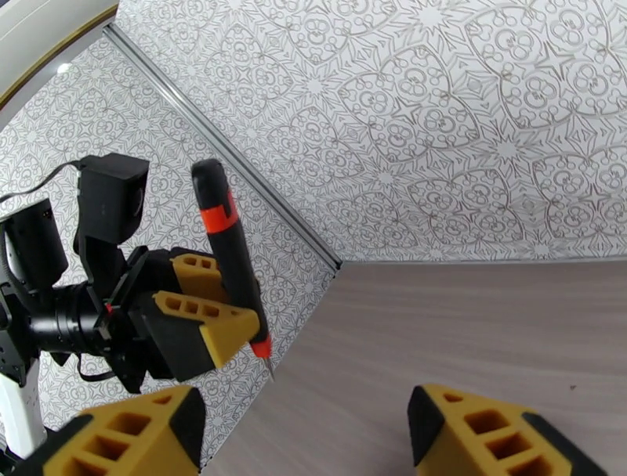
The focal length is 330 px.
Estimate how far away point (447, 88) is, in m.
0.37
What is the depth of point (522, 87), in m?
0.30
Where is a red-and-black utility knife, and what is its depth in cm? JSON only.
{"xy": [216, 203], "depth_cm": 15.4}
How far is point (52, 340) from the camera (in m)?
0.18
